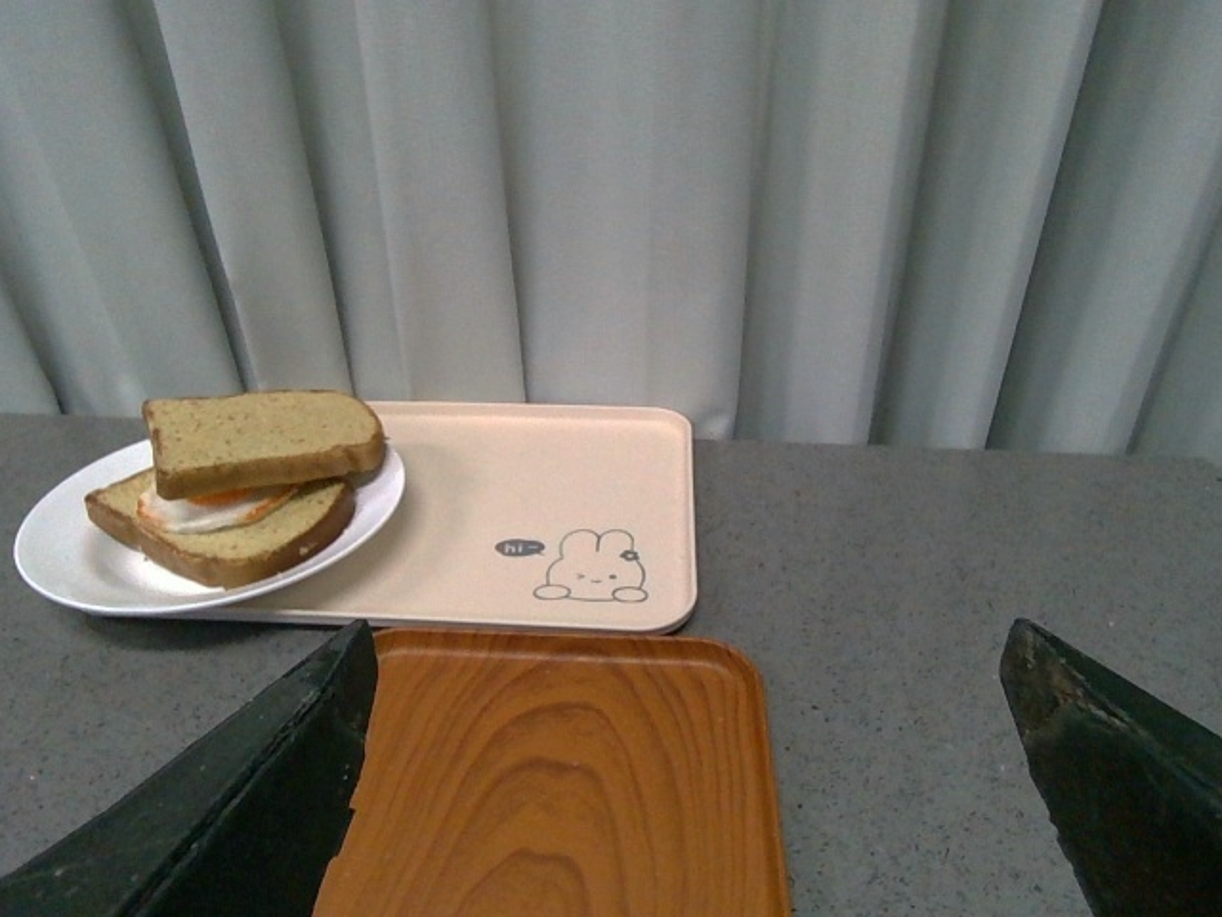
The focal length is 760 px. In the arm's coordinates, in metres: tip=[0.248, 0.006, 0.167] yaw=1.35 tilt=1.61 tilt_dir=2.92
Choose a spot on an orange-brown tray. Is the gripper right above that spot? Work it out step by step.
Orange-brown tray: at (548, 774)
Going straight down, the gripper lands: below the image
Offset right in the image ≈ -0.045 m
Offset up in the image ≈ 0.169 m
Image right, in the arm's axes = (cos(yaw), sin(yaw)) = (cos(1.35), sin(1.35)) = (0.219, 0.976)
Image up, in the arm's axes = (-sin(yaw), cos(yaw)) = (-0.976, 0.219)
Move = offset right · image right + offset up · image up = -0.045 · (0.219, 0.976) + 0.169 · (-0.976, 0.219) = (-0.175, -0.007) m
Target = tip + move = (0.248, 0.006) + (-0.175, -0.007) = (0.073, -0.001) m
Distance to move = √((-0.175)² + (-0.007)²) = 0.175 m
Lined up (within 0.02 m)? 0.175 ≥ 0.02, so no
